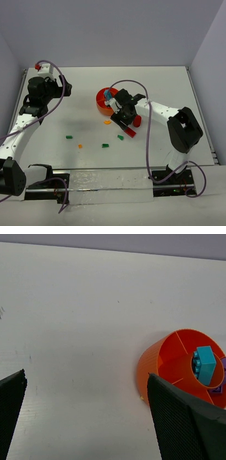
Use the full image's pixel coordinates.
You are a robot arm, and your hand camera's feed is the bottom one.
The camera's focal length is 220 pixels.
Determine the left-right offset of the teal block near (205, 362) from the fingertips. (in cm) right 16.0 cm
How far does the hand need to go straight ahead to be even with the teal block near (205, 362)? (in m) 0.096 m
